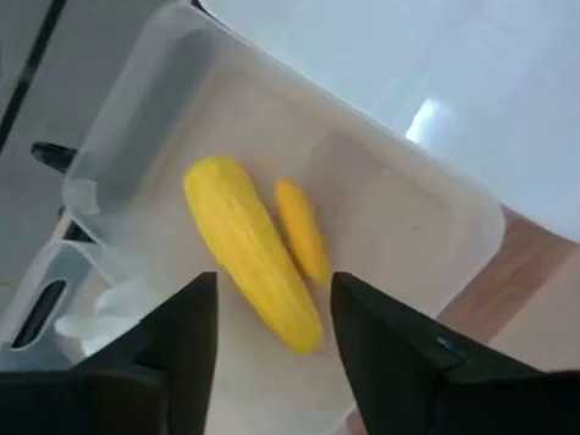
The white basket at (380, 159): lateral and vertical shift needed to align the TCP?
[A] left 67 mm / up 15 mm
[B] right 67 mm / up 15 mm
Answer: [B] right 67 mm / up 15 mm
Distance the end effector must still advance to come level with the white basket at (380, 159)?
[A] 505 mm
[B] 1047 mm
[C] 117 mm
[D] 243 mm
Answer: [C] 117 mm
